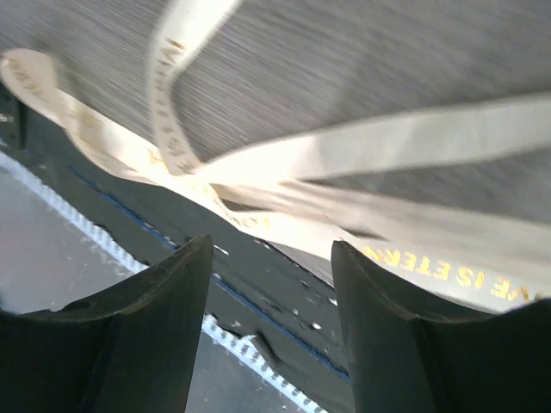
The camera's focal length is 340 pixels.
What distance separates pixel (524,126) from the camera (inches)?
Estimated at 5.3in.

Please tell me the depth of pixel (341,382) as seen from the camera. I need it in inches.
Depth: 9.5in.

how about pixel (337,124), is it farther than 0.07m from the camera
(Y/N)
Y

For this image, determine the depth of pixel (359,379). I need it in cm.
It's 9.8cm away.

